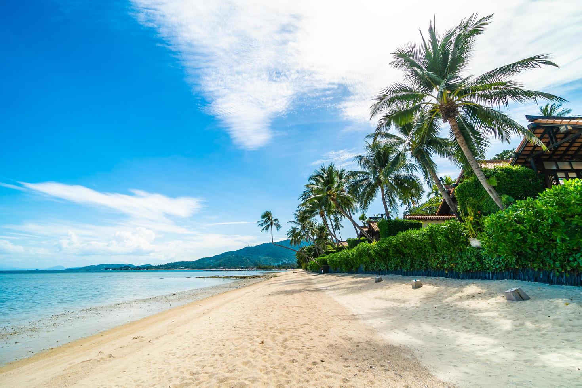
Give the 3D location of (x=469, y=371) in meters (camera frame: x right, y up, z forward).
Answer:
(2.49, -2.48, 3.52)

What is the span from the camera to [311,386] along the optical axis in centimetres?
353

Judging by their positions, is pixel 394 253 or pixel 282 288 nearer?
pixel 394 253

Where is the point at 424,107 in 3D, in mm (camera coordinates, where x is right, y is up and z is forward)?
(6852, 4429, 12992)

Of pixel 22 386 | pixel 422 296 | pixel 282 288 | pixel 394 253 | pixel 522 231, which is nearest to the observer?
pixel 22 386

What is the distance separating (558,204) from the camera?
5.61m

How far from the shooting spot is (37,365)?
680 centimetres

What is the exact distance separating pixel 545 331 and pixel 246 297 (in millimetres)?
13554

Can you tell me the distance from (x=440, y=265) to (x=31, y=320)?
2073 cm

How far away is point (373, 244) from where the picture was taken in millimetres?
16781

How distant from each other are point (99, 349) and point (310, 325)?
6376 mm

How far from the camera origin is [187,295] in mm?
23562

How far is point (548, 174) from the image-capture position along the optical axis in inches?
488

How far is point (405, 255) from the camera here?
511 inches

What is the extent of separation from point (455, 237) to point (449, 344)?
19.7 feet

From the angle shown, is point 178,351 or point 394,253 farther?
point 394,253

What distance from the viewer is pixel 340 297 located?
11.4 meters

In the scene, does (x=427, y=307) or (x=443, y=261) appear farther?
(x=443, y=261)

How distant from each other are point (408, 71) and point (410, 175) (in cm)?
1156

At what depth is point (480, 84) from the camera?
11297mm

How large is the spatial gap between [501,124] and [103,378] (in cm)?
1591

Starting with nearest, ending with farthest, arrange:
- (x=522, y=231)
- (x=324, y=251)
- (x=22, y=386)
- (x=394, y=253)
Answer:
(x=22, y=386)
(x=522, y=231)
(x=394, y=253)
(x=324, y=251)

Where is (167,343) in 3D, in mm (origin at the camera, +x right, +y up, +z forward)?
(-3247, -3922, 6629)
